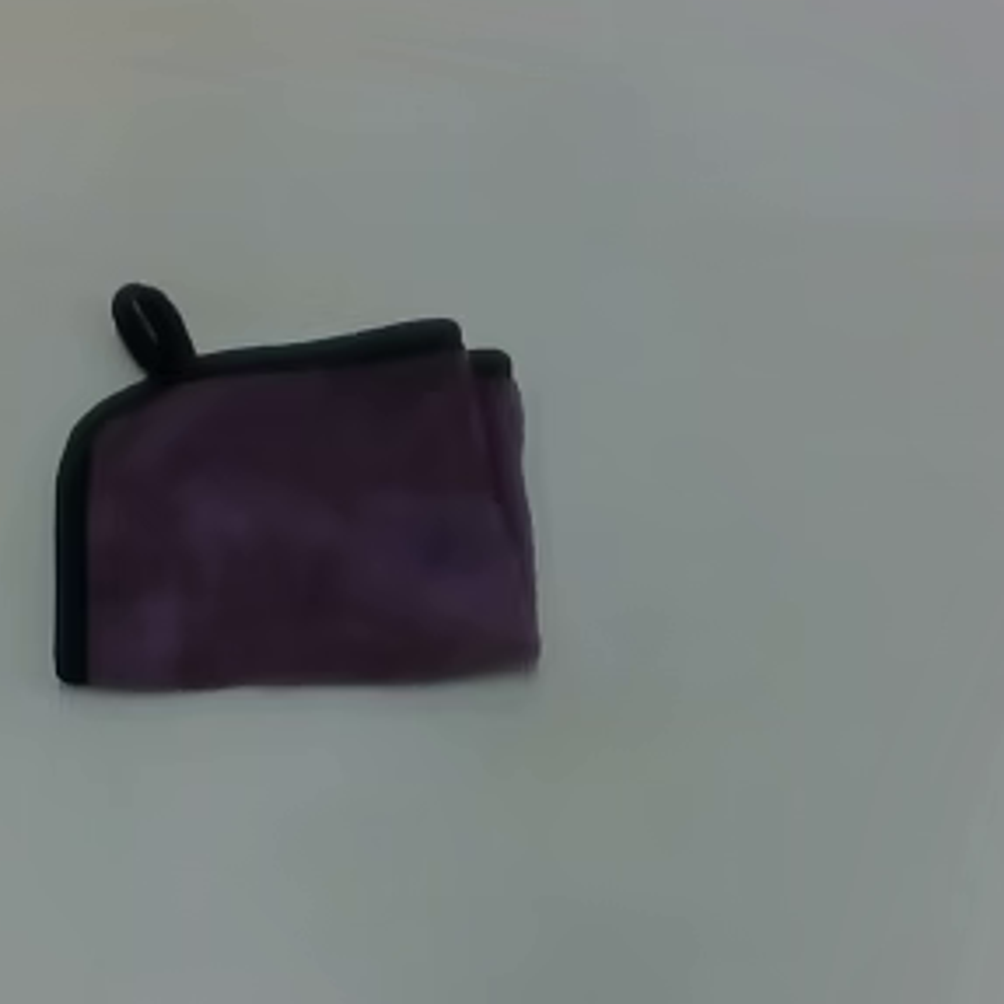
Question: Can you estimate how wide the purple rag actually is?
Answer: about 13cm

